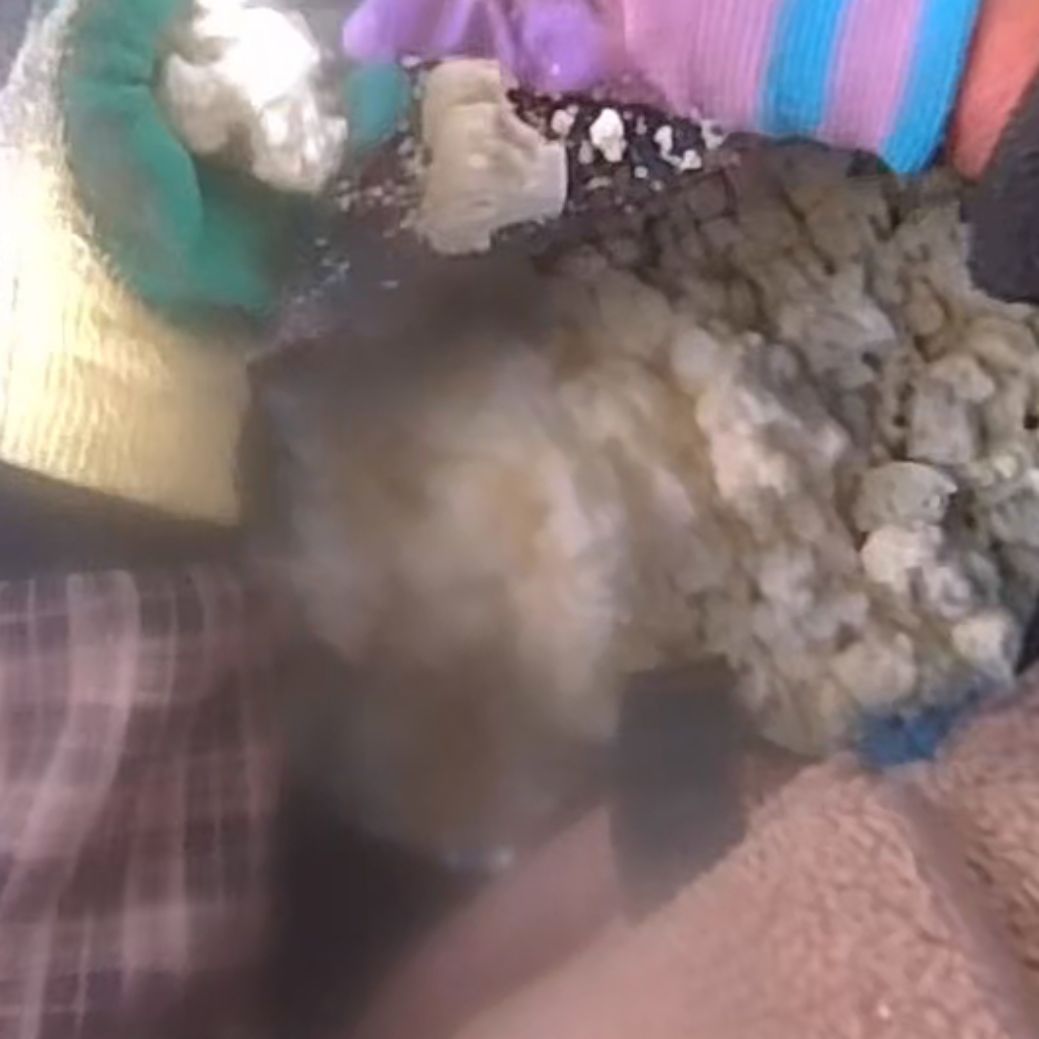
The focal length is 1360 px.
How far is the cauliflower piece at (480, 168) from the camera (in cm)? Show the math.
Endpoints: (481, 59), (481, 251)
Actual span ≈ 5.7 cm
Apparent span = 251 - 59 = 192 px
Distance from the camera = focal length × actual span / apparent span = 1360 × 5.7 / 192 = 40.4 cm
